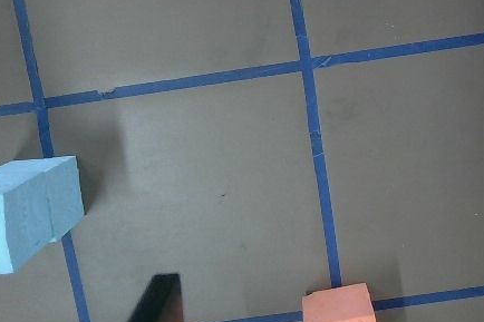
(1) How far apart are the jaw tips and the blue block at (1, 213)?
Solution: It's 30.4 cm.
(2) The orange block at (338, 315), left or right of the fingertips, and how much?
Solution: Something like 2.2 cm right.
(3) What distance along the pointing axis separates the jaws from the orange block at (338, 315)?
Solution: Close to 27.0 cm.
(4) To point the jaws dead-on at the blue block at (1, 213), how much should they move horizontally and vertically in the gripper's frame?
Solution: Shift 22.3 cm left and 4.4 cm down.
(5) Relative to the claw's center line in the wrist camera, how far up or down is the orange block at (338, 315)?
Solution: Should be 15.6 cm down.
